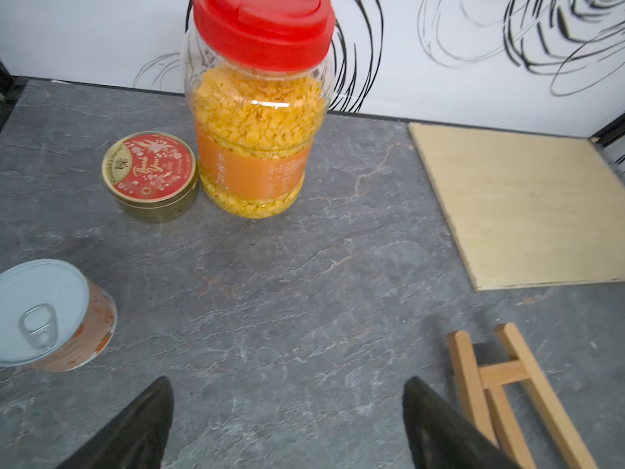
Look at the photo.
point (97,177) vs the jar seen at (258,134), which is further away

point (97,177)

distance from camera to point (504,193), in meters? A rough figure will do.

~0.48 m

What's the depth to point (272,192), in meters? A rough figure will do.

~0.29 m

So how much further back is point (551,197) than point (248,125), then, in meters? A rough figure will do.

~0.29 m

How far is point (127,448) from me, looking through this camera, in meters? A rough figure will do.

~0.06 m

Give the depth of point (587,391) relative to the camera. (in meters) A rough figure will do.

~0.35 m

